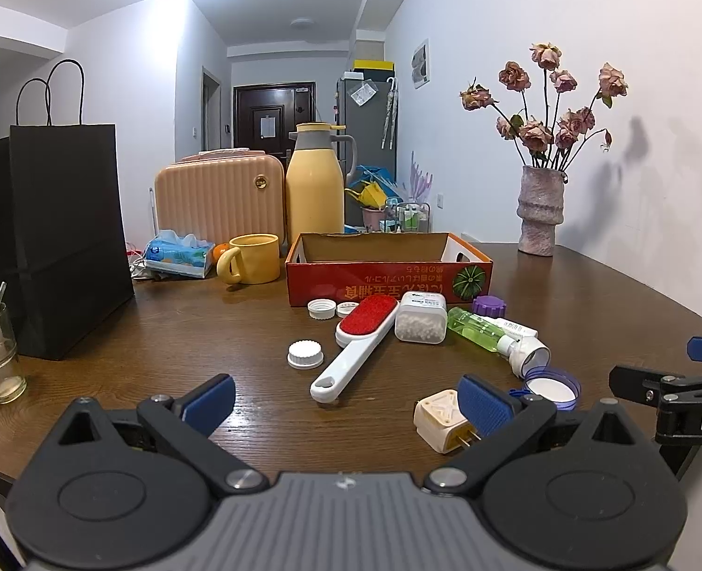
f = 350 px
The segment joining the spot at pixel (x=307, y=284) and the plug adapter near (x=445, y=421) has a length of 13 inches.
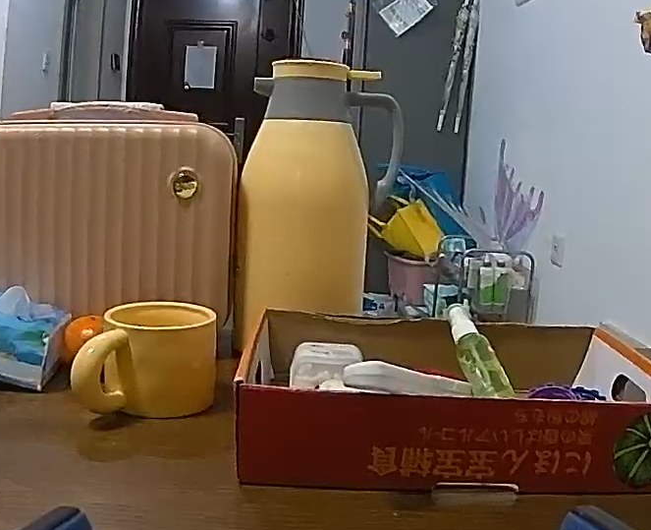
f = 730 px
The segment joining the spot at pixel (x=483, y=201) and the spot at pixel (x=342, y=100) has a length of 93 inches.
